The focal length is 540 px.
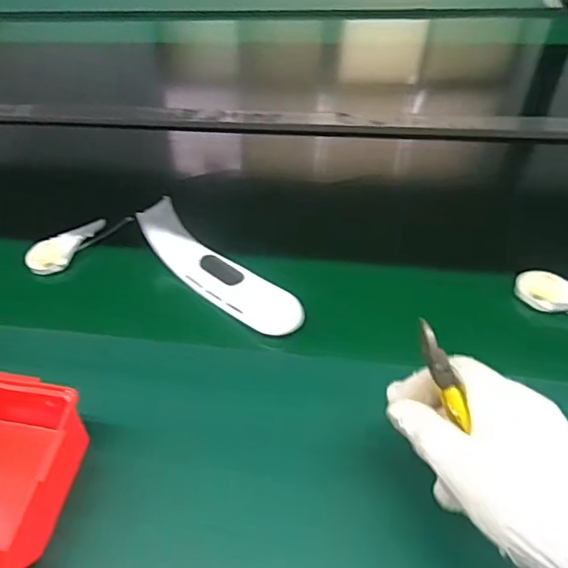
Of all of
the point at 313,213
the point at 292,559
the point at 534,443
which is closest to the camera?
the point at 534,443

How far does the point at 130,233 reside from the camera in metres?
0.646

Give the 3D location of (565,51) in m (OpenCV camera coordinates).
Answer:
(0.557, -0.469, 1.157)

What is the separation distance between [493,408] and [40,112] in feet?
2.650

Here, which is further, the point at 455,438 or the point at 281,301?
the point at 281,301

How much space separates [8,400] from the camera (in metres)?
0.450

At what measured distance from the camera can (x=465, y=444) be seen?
0.339 m

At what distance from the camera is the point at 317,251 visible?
1.057 metres

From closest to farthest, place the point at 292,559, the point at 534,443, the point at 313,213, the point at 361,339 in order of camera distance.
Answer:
the point at 534,443, the point at 292,559, the point at 361,339, the point at 313,213

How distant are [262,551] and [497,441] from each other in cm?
27.4

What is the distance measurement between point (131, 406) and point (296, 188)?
59.5cm

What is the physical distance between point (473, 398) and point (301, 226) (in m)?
0.721

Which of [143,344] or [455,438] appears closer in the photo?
[455,438]

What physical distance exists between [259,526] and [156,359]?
0.186 meters

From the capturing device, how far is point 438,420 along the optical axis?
0.354m

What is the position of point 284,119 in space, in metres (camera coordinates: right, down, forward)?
(-0.003, -0.248, 0.817)

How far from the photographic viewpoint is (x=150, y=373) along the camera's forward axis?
21.30 inches

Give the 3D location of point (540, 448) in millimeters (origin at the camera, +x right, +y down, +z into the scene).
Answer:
(145, 94, 335)

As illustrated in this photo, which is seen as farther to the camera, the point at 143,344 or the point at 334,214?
the point at 334,214

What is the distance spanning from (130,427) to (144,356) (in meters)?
0.071

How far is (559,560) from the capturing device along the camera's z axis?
0.293 meters

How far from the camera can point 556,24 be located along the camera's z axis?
1150 mm

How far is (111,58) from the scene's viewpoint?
2.191 m
